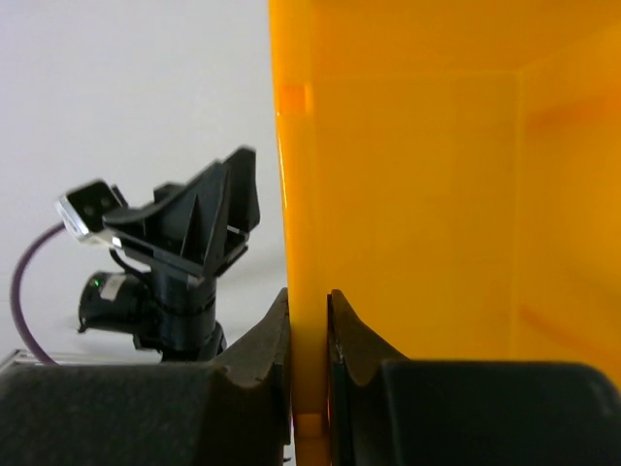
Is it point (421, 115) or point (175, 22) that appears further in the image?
point (175, 22)

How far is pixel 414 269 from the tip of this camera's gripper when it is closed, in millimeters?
86

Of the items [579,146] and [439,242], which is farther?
[439,242]

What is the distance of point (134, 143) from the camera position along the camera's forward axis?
649mm

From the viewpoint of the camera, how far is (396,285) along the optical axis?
0.214m

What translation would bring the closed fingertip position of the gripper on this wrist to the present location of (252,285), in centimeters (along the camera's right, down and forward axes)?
(-11.8, 7.3, 58.4)

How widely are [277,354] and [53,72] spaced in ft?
2.437

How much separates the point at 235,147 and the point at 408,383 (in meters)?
0.646

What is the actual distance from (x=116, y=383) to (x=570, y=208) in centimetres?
20.5

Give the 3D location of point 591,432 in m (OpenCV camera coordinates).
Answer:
(0.022, 0.016, 0.031)

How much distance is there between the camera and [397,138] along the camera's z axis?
192mm

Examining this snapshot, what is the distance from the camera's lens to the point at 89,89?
626mm

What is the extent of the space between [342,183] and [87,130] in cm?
62.1

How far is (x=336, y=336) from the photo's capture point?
0.321 ft

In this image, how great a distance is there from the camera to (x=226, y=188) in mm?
265

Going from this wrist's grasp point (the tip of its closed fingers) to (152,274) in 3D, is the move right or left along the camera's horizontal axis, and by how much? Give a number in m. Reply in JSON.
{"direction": "left", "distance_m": 0.135}

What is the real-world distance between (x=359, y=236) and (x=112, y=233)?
21.0cm

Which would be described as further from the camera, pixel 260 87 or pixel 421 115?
pixel 260 87

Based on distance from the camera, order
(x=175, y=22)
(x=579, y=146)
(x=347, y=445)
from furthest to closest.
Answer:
1. (x=175, y=22)
2. (x=579, y=146)
3. (x=347, y=445)

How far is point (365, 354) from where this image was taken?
8.3cm

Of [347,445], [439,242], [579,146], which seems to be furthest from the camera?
[439,242]

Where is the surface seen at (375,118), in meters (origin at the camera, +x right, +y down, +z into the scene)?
(0.030, -0.058, 0.190)

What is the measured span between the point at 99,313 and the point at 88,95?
466 millimetres

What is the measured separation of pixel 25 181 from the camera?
0.681 meters

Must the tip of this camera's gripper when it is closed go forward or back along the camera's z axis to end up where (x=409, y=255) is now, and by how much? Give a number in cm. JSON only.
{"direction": "forward", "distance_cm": 6.2}

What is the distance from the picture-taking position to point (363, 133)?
191mm

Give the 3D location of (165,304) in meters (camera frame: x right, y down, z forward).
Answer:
(-0.129, 0.059, 0.328)
